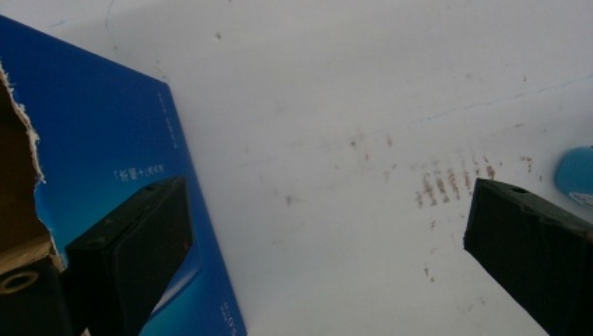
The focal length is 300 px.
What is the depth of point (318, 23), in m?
0.26
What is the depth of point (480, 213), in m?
0.09
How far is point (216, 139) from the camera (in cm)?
27.2
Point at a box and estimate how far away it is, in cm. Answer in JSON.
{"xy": [93, 143], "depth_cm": 15.0}
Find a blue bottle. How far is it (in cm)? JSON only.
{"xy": [574, 179], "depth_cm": 24.5}
